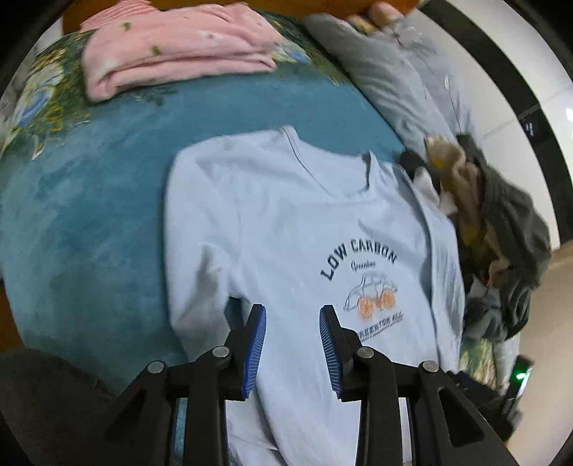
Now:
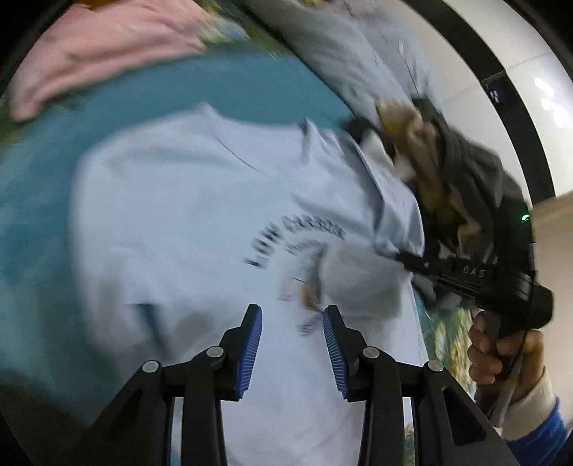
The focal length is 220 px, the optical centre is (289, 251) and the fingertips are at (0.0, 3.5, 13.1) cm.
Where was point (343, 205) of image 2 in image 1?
[399, 234]
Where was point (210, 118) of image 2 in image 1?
[291, 138]
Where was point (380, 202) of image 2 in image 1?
[429, 235]
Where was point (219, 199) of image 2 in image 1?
[297, 213]
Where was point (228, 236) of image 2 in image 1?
[307, 249]
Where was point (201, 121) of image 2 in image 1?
[283, 139]
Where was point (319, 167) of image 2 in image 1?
[379, 197]
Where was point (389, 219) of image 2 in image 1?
[435, 250]
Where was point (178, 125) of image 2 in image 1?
[262, 139]
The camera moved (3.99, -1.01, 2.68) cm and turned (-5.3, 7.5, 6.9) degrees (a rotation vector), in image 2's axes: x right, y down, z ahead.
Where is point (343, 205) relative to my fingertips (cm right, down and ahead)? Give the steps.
Match in image 1: (399, 234)
Lens distortion: too large to triangulate
Estimated depth ≈ 26.7 cm
Right of the camera ≈ 6.7 cm
Down from the camera ≈ -5.7 cm
From the fingertips = (right, down, depth) - fingertips = (6.7, -5.7, 26.7) - (0.0, 3.5, 13.1) = (6.7, -9.2, 13.6) cm
Between the fingers? no
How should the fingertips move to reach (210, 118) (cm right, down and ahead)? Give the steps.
Match in image 1: (291, 138)
Lens distortion: too large to triangulate
Estimated depth ≈ 19.9 cm
Right of the camera ≈ -8.7 cm
Down from the camera ≈ -14.7 cm
From the fingertips = (right, down, depth) - fingertips = (-8.7, -14.7, 19.9) - (0.0, 3.5, 13.1) = (-8.7, -18.2, 6.8) cm
Between the fingers? no
